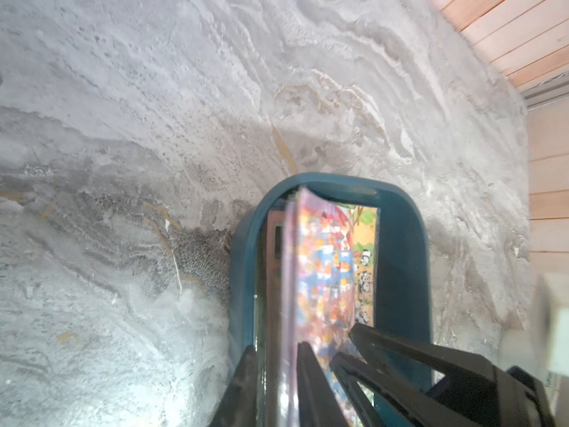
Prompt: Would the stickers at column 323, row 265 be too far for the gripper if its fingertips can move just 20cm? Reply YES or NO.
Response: NO.

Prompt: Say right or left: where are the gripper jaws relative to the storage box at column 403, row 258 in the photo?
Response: Left.

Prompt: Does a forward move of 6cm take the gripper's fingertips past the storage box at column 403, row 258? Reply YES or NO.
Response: NO.

